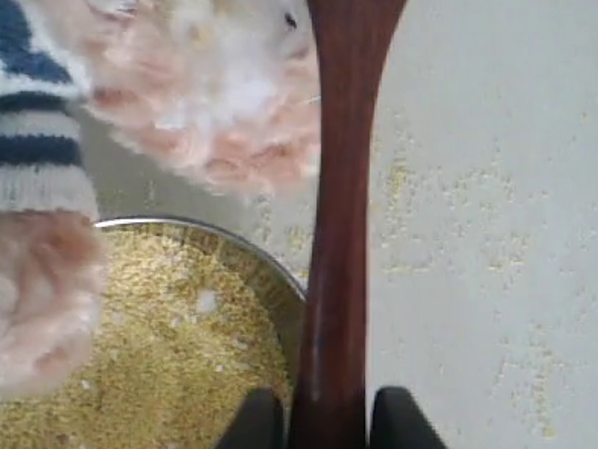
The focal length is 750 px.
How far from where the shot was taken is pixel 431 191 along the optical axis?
35.2 cm

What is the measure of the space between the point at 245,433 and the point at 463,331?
0.266 meters

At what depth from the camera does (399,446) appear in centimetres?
9.6

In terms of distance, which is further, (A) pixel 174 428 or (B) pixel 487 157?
(B) pixel 487 157

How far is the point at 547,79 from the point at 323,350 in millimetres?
309

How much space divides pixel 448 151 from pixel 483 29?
0.215 feet

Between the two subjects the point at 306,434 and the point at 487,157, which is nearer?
the point at 306,434

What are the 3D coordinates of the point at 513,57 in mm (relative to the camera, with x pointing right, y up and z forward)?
(107, 83, 372)

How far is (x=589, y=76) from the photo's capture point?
15.00 inches

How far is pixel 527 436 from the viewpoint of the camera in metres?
0.353

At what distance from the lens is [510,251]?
359mm

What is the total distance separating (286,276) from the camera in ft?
0.864

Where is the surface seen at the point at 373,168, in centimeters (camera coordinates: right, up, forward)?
(3.5, 2.6, 34.7)

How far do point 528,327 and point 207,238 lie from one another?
17.1 centimetres

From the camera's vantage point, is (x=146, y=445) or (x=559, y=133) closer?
(x=146, y=445)

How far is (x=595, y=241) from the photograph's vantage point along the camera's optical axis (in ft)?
1.218

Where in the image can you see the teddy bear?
(189,55)

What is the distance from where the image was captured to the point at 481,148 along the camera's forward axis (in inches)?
14.22

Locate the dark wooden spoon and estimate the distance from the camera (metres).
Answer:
(341,169), 0.110 metres
